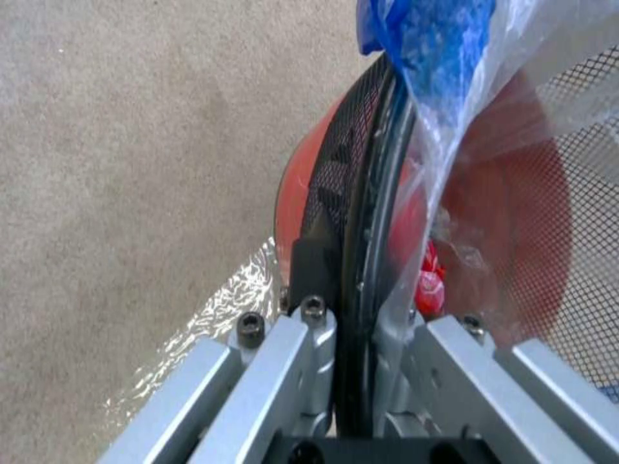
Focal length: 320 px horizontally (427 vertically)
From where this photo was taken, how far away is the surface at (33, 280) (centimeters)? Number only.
36.3
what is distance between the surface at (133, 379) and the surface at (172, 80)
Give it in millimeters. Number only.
300
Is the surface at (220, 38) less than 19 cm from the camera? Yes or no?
no
